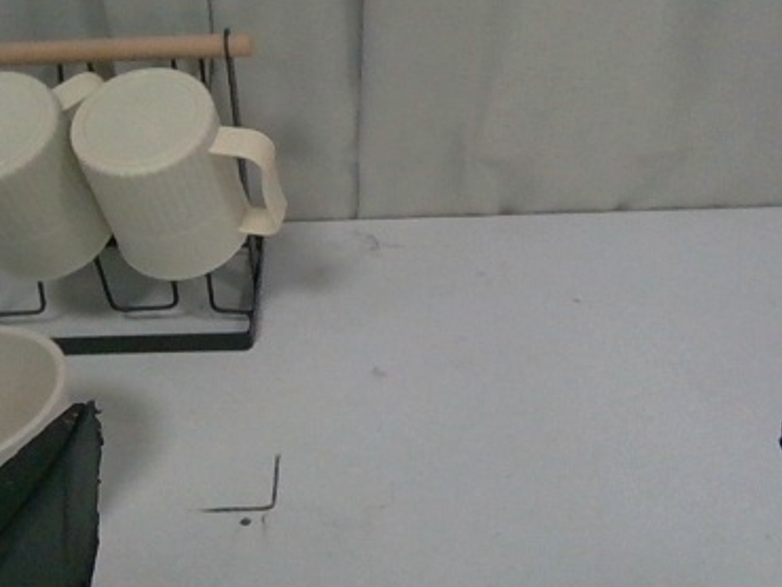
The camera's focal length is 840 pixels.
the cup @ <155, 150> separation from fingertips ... 34.2 centimetres
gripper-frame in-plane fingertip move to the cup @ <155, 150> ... left by 10.2 centimetres; down by 11.2 centimetres
